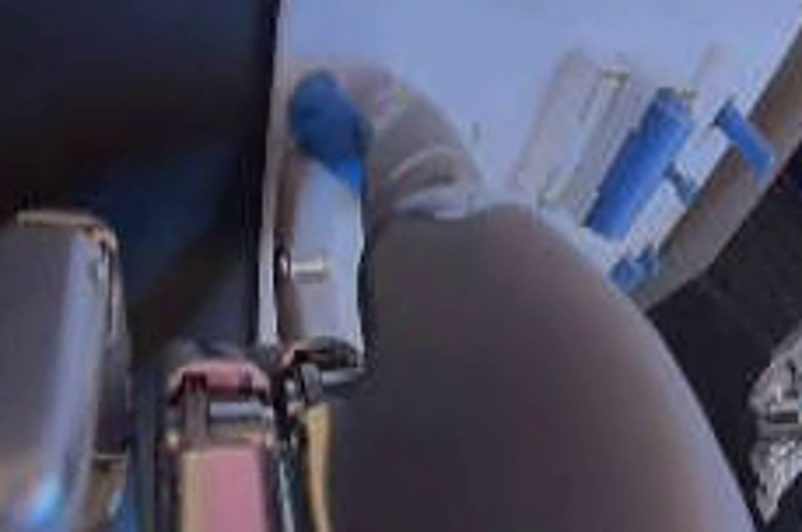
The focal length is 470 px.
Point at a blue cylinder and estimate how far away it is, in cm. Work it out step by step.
Pixel: (653, 141)
Edges: (599, 234), (681, 99)
Span in the image = √((681 − 599)² + (234 − 99)²) = 158 px
Actual span ≈ 6.3 cm
Distance from the camera = focal length × actual span ÷ span in the image = 470 × 6.3 ÷ 158 = 18.7 cm
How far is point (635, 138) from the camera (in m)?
0.181
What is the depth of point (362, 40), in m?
0.113
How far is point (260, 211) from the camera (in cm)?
13.5
